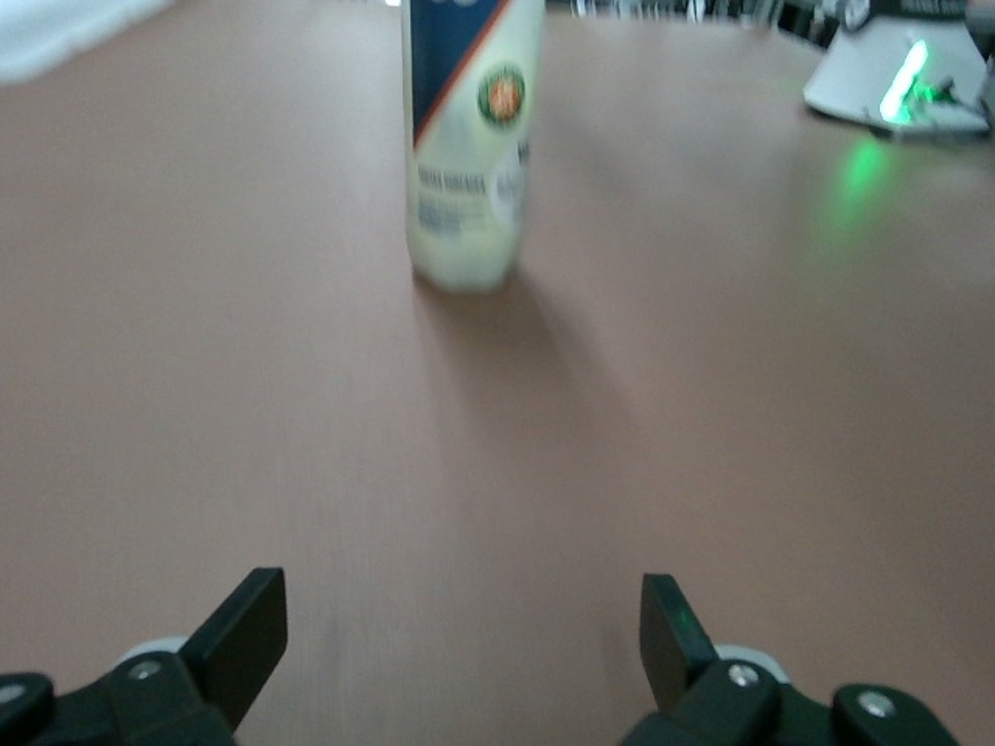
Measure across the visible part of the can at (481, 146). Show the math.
Real size ≈ 7.1 cm
Opposite edges: (404, 146), (529, 146)
Size in the image = 529 − 404 = 125 px
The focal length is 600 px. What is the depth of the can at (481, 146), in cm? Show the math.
Distance = focal length × real size / size in the image = 600 × 7.1 / 125 = 34.1 cm
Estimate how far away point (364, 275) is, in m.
0.382
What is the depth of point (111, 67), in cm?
68.8
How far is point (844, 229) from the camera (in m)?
0.490
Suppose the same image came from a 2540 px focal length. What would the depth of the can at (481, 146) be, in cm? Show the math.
Distance = focal length × real size / size in the image = 2540 × 7.1 / 125 = 144.3 cm
